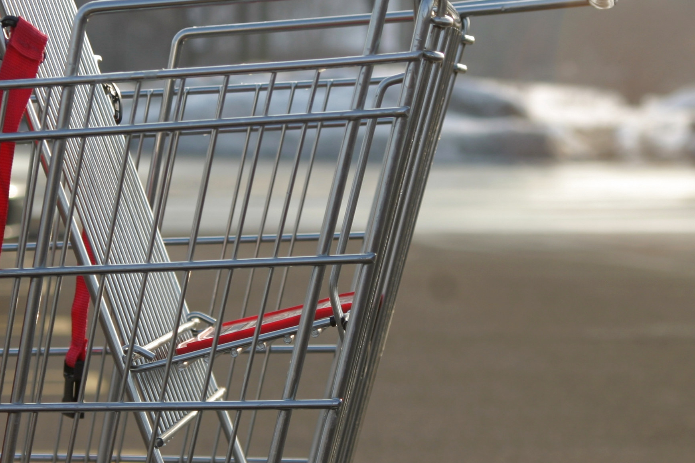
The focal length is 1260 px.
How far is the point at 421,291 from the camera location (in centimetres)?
922

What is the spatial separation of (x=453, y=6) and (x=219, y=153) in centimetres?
2398

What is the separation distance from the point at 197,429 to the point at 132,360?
0.42 feet

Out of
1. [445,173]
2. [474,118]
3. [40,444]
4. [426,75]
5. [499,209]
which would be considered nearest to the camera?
[426,75]

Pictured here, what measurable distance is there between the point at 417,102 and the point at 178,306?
43 centimetres

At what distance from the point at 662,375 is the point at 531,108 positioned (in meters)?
29.4

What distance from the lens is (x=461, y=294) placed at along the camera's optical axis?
9.11 metres

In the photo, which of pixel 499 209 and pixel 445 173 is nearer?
pixel 499 209

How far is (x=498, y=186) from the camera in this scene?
2080 cm

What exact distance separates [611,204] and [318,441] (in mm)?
16649

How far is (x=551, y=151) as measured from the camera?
28.2 metres

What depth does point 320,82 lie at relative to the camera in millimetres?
2080

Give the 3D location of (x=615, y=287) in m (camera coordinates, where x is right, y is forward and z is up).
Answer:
(2.01, 9.43, -0.42)

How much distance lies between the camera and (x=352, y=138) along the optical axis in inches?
59.6

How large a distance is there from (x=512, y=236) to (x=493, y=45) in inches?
1578

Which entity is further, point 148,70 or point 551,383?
point 551,383

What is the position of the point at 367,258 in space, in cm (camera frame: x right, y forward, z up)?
(2, 150, -3)

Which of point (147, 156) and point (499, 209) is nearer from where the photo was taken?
point (499, 209)

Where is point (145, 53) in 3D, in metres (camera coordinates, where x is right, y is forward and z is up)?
(-5.99, 37.69, 5.27)

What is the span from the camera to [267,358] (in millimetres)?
1928

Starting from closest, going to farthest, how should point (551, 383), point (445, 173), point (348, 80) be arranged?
point (348, 80), point (551, 383), point (445, 173)

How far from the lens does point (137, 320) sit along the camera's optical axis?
5.31 feet

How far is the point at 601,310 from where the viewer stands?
841cm
